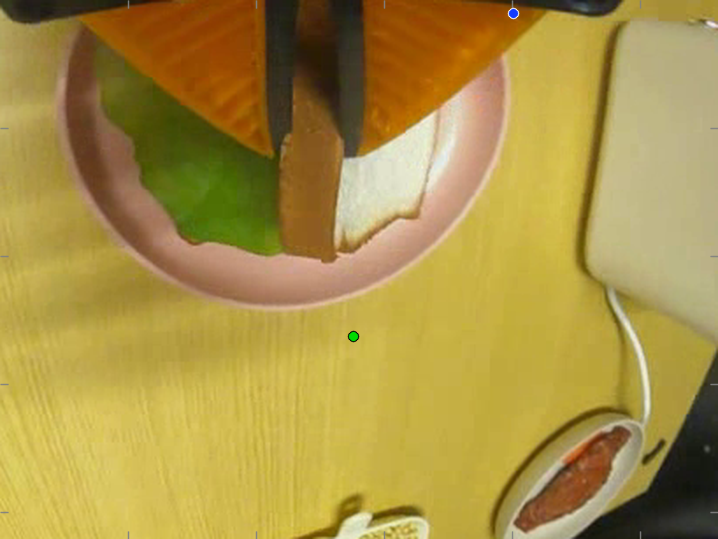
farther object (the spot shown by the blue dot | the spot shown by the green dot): spot shown by the green dot
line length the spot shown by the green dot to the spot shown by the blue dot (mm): 251
